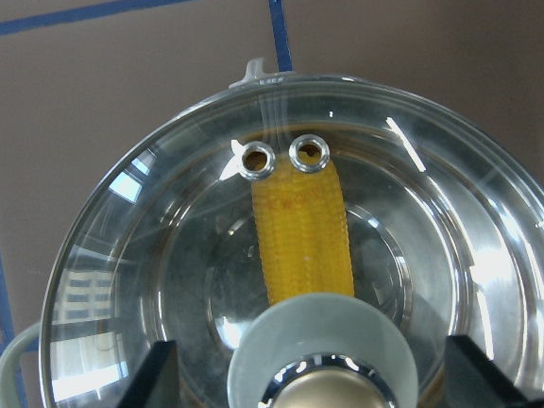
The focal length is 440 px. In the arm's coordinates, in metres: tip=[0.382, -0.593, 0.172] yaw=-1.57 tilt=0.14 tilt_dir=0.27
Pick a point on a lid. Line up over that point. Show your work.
Lid: at (463, 248)
Going straight down, the gripper lands at: (308, 346)
Error right in the image ≈ 0.090 m
Error up in the image ≈ 0.026 m
Image right, in the arm's axes = (cos(yaw), sin(yaw)) = (cos(-1.57), sin(-1.57)) = (0.001, -1.000)
Image up, in the arm's axes = (-sin(yaw), cos(yaw)) = (1.000, 0.001)
Move = error right × image right + error up × image up = 0.090 × (0.001, -1.000) + 0.026 × (1.000, 0.001) = (0.026, -0.090) m
Goal = tip + move = (0.382, -0.593) + (0.026, -0.090) = (0.408, -0.683) m
Distance to move = √(0.026² + (-0.090)²) = 0.094 m
Lined up before moving (within 0.02 m)? 0.094 ≥ 0.02, so no
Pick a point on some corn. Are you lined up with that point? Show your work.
Corn: at (298, 206)
Going straight down, the gripper lands at: (308, 346)
Error right in the image ≈ -0.002 m
Error up in the image ≈ 0.051 m
Image right, in the arm's axes = (cos(yaw), sin(yaw)) = (cos(-1.57), sin(-1.57)) = (0.001, -1.000)
Image up, in the arm's axes = (-sin(yaw), cos(yaw)) = (1.000, 0.001)
Move = error right × image right + error up × image up = -0.002 × (0.001, -1.000) + 0.051 × (1.000, 0.001) = (0.051, 0.002) m
Goal = tip + move = (0.382, -0.593) + (0.051, 0.002) = (0.433, -0.591) m
Distance to move = √(0.051² + 0.002²) = 0.051 m
Lined up (within 0.02 m)? 0.051 ≥ 0.02, so no
